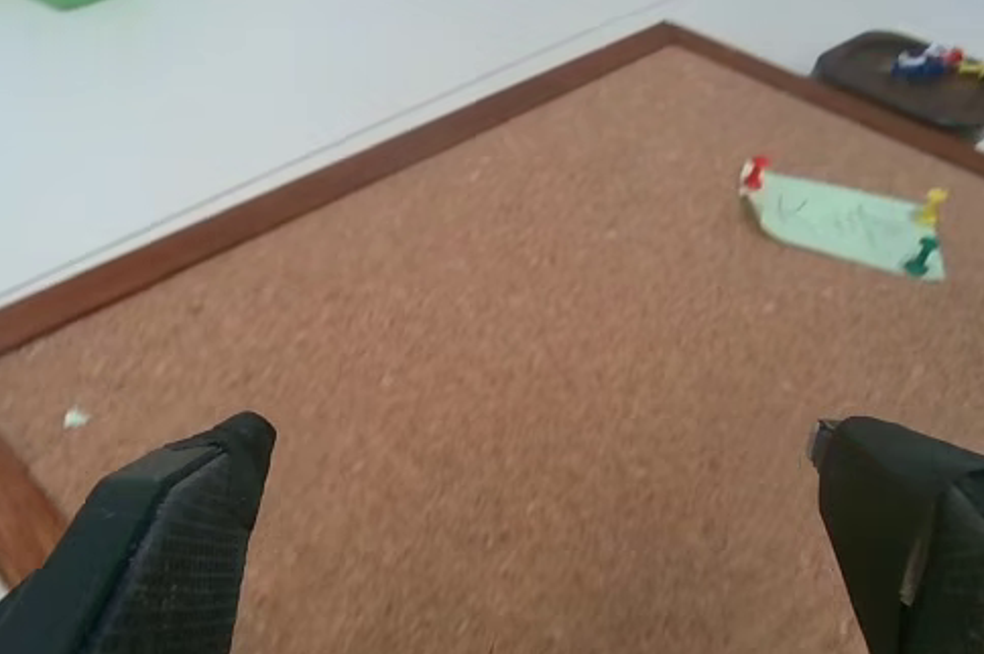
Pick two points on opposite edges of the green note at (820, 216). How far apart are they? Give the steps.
True span ≈ 6.8 cm
Edge pixels: (747, 200), (937, 244)
Apparent span = √((937 - 747)² + (244 - 200)²) = 195 px
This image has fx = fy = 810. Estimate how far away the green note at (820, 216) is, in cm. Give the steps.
Depth = focal length · true span / apparent span = 810 · 6.8 / 195 = 28.2 cm
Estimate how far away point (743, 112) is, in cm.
36.3
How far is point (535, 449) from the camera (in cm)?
21.6
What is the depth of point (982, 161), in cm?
34.3
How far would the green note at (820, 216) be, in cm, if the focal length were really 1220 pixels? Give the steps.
Depth = focal length · true span / apparent span = 1220 · 6.8 / 195 = 42.5 cm
